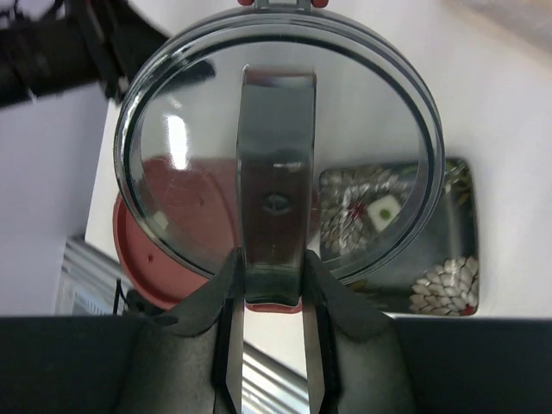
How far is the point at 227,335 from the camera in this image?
0.253 ft

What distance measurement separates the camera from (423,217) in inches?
6.35

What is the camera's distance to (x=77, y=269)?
28.96 inches

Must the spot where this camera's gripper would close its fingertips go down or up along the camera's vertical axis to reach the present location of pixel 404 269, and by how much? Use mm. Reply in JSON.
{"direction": "down", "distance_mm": 57}

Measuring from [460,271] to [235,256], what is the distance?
14.39 inches

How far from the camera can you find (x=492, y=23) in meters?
0.368

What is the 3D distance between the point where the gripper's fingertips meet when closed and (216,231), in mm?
45

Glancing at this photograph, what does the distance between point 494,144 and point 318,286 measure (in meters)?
0.392

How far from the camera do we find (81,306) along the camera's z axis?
74.2 centimetres

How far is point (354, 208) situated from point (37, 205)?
0.609m

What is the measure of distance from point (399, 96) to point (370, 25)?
37.8cm

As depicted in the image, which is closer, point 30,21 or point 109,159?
point 30,21

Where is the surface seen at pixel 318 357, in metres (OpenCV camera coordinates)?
(0.009, 0.034, 0.079)

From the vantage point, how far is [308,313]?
0.106 meters

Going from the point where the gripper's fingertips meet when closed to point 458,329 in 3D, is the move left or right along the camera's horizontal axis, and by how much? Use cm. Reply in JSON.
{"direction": "right", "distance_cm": 2.0}

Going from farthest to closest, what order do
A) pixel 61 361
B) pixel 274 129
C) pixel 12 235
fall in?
1. pixel 12 235
2. pixel 274 129
3. pixel 61 361

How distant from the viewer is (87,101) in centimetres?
65.9

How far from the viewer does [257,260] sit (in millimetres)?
120

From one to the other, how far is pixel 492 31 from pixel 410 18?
9.6 centimetres

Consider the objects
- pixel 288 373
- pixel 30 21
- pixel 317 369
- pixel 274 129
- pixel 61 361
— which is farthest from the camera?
pixel 288 373

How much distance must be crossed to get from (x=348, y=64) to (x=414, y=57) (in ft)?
1.189

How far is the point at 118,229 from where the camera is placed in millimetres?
339

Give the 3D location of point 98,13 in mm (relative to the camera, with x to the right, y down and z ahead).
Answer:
(-143, -156, 264)

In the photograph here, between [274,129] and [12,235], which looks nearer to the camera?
[274,129]

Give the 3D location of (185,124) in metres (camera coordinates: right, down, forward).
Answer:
(-0.040, -0.037, 0.143)

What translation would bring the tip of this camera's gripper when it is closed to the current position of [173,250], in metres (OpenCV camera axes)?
(-0.052, 0.001, 0.021)

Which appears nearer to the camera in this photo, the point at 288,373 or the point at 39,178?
the point at 288,373
